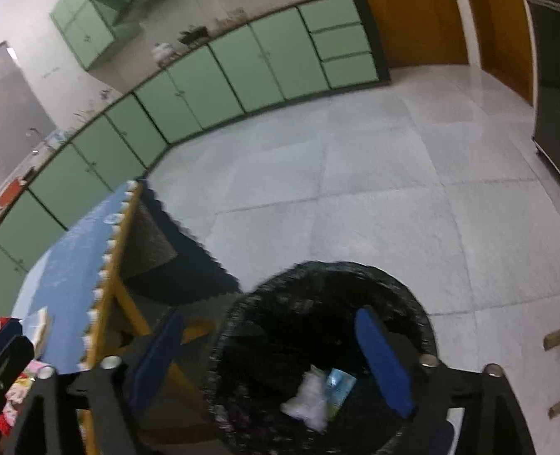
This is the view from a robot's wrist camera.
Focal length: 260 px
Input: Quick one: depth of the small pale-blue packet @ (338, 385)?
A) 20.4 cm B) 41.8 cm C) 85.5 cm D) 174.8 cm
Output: B) 41.8 cm
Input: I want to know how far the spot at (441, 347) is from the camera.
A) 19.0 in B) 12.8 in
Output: A) 19.0 in
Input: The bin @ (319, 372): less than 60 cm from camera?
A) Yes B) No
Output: A) Yes
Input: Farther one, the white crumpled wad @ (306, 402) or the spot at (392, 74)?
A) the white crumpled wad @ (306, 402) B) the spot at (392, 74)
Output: B) the spot at (392, 74)
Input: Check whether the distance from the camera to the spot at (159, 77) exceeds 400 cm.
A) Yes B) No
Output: B) No
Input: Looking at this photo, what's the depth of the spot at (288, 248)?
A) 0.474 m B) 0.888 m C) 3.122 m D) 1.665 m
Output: B) 0.888 m
